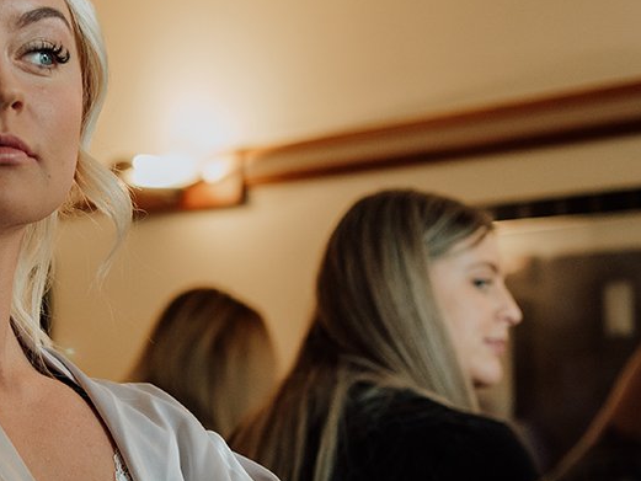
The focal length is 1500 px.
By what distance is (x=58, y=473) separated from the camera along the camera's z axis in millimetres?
1229

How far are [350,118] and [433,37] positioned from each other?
41 centimetres

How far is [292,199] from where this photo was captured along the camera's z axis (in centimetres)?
478

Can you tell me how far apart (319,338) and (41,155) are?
1335mm

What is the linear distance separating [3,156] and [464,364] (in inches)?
59.9

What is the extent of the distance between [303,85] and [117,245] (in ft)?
10.6

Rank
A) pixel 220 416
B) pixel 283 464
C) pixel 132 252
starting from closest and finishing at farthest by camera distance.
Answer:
1. pixel 283 464
2. pixel 220 416
3. pixel 132 252

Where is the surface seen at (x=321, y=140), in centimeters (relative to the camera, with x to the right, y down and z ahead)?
(0, -30, 459)

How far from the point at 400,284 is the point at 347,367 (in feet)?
0.58

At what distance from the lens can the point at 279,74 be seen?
4827 mm

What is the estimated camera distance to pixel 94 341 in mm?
5285

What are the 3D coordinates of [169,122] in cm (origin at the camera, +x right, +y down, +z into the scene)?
(-53, -41, 522)

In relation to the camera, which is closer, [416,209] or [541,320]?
[416,209]

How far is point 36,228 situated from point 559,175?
2696 mm

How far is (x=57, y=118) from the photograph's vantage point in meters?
1.22

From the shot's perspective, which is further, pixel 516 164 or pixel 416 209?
pixel 516 164

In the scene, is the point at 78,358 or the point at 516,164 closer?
the point at 516,164

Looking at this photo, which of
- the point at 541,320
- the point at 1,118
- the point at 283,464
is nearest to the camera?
the point at 1,118

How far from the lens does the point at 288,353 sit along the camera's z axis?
15.7 feet

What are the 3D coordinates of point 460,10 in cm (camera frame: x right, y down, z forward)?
(39, -64, 426)

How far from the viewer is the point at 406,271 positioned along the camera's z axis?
2.49 meters

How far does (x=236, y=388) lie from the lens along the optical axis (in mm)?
3042

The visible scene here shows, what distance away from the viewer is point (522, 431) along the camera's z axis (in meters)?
3.96
